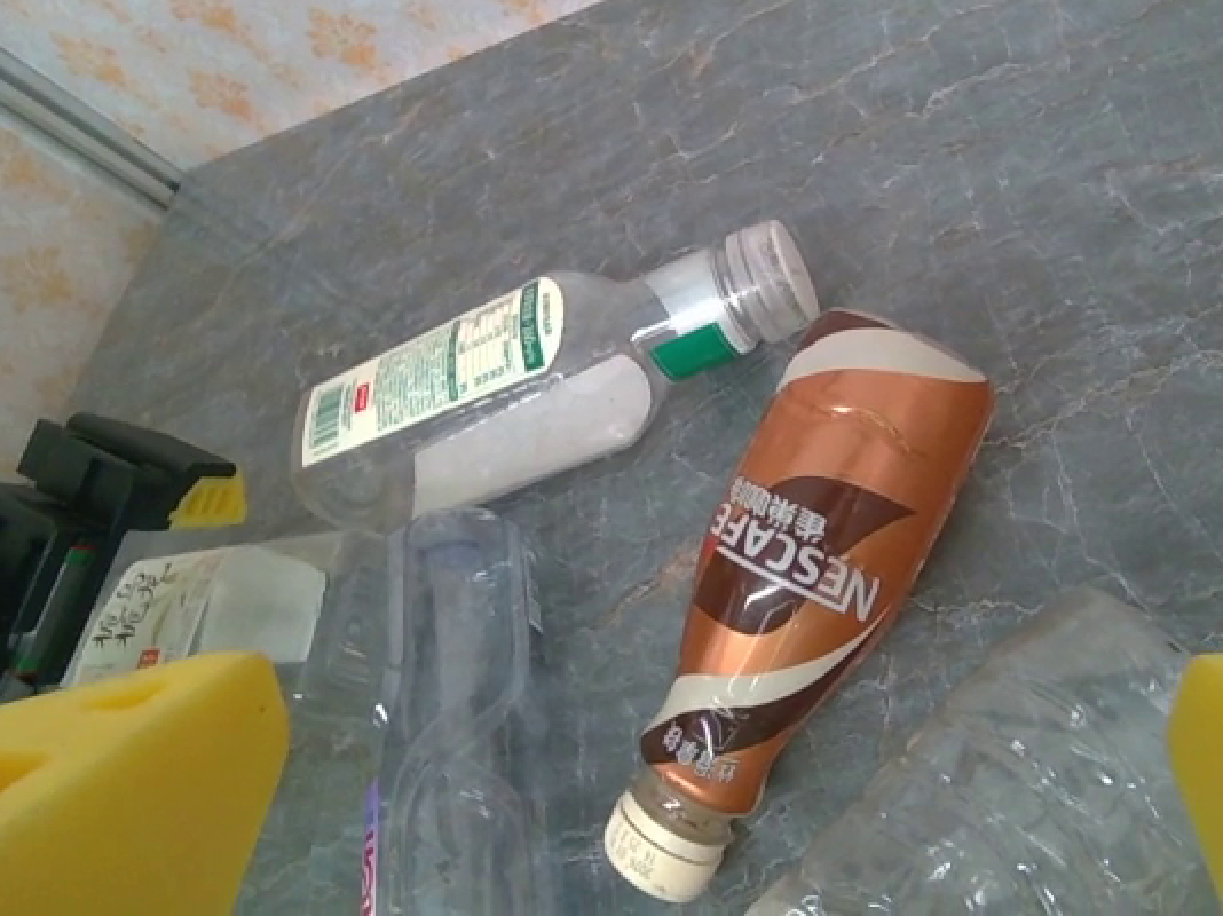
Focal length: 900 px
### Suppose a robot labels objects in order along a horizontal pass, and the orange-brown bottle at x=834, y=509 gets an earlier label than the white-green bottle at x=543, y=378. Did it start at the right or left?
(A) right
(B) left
A

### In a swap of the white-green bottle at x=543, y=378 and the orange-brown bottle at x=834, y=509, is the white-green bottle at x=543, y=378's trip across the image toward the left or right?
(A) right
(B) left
A

